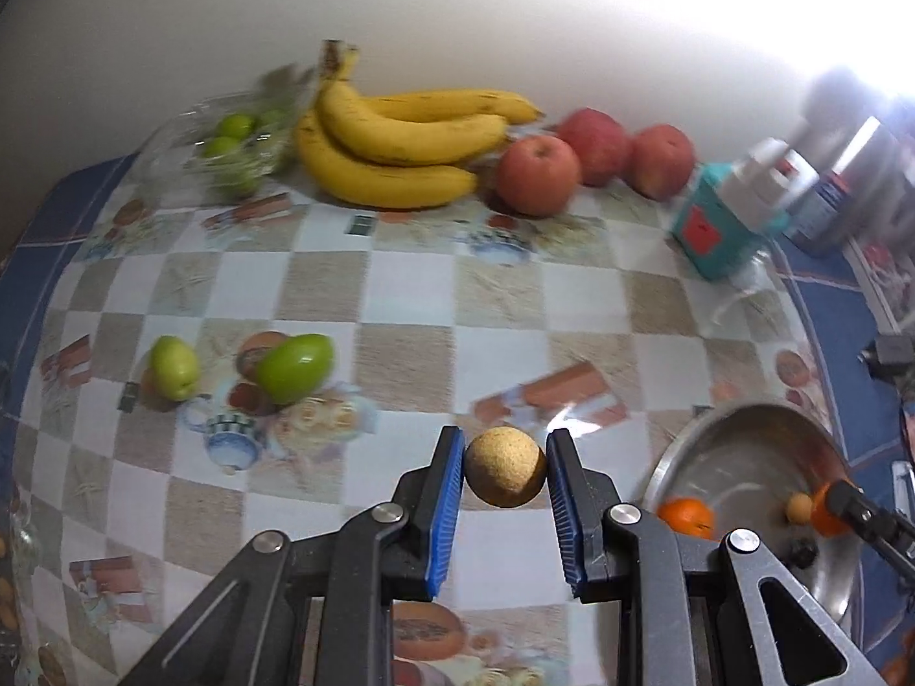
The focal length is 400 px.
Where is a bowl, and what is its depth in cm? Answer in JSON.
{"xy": [753, 412], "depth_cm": 24.4}
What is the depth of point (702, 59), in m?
0.323
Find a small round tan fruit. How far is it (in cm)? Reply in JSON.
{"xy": [505, 470], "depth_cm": 10.6}
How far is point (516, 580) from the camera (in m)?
0.199
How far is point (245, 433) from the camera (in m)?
0.214
